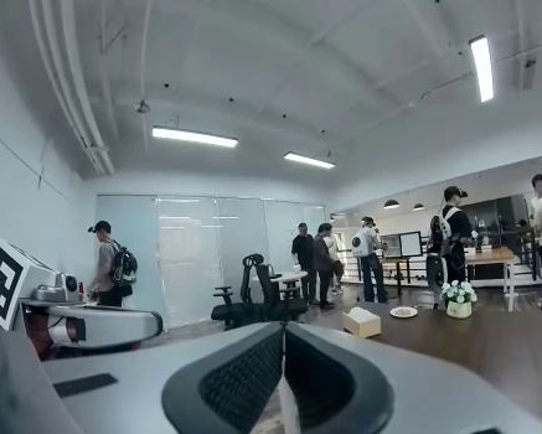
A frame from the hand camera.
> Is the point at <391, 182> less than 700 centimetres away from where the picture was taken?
Yes.
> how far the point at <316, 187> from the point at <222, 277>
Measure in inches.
Close to 134.7 inches.
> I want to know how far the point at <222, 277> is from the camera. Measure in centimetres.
I'd say 350.3 centimetres.
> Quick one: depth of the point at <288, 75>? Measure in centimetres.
I'd say 249.6 centimetres.
